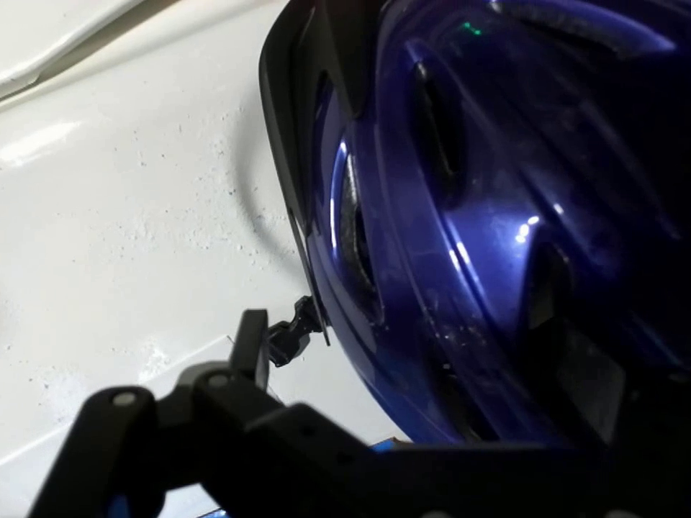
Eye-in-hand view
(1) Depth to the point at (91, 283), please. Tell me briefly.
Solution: About 10.5 in from the camera.
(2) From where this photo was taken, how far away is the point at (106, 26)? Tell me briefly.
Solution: Around 9.4 in.
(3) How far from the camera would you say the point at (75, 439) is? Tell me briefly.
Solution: Somewhere near 3.7 in.
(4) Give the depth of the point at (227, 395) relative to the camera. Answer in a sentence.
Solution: It's about 4.3 in away.
